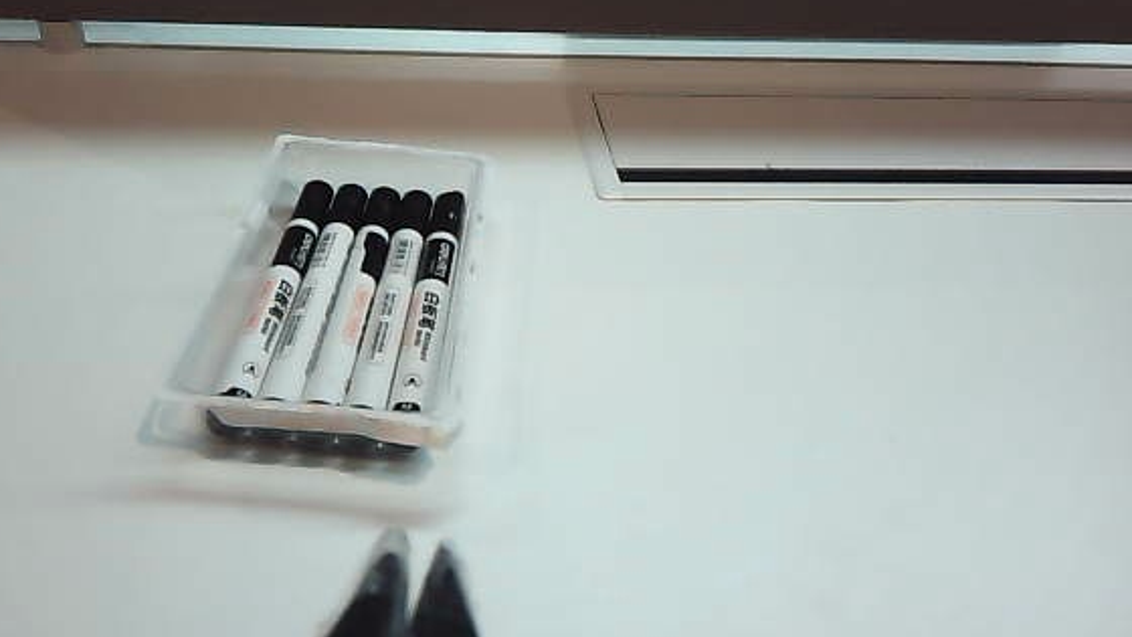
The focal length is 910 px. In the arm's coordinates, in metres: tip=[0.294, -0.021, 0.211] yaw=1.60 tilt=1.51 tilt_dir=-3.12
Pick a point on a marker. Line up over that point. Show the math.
Marker: at (263, 326)
Spot straight below the gripper: below the image
Error right in the image ≈ -0.079 m
Error up in the image ≈ 0.216 m
Image right, in the arm's axes = (cos(yaw), sin(yaw)) = (cos(1.60), sin(1.60)) = (-0.029, 1.000)
Image up, in the arm's axes = (-sin(yaw), cos(yaw)) = (-1.000, -0.029)
Move = error right × image right + error up × image up = -0.079 × (-0.029, 1.000) + 0.216 × (-1.000, -0.029) = (-0.214, -0.085) m
Target = tip + move = (0.294, -0.021) + (-0.214, -0.085) = (0.080, -0.106) m
Length of the move = √((-0.214)² + (-0.085)²) = 0.230 m
Lined up before the move (within 0.02 m)? 0.230 ≥ 0.02, so no
